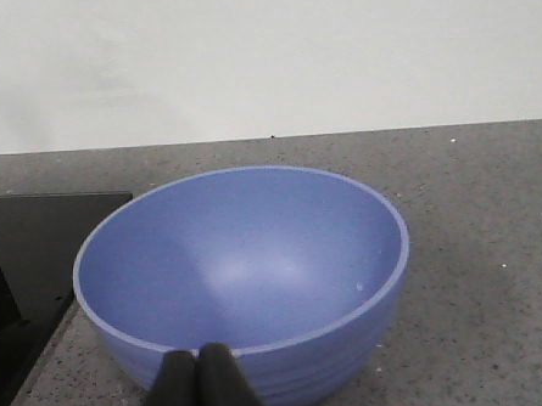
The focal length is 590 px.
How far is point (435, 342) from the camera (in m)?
0.295
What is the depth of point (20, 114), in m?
0.589
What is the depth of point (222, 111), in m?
0.551
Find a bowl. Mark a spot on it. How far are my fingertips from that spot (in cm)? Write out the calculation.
Where the fingertips would meet: pixel (204, 390), depth: about 11.7 cm
Bowl: pixel (275, 263), depth: about 33.4 cm
Forward = object depth - fingertip depth = 33.4 - 11.7 = 21.7 cm
Right of the fingertips: about 4.1 cm
Down from the fingertips: about -1.3 cm
Distance = sqrt(forward^2 + right^2 + down^2) = sqrt(21.7^2 + 4.1^2 + (-1.3)^2) = 22.1 cm
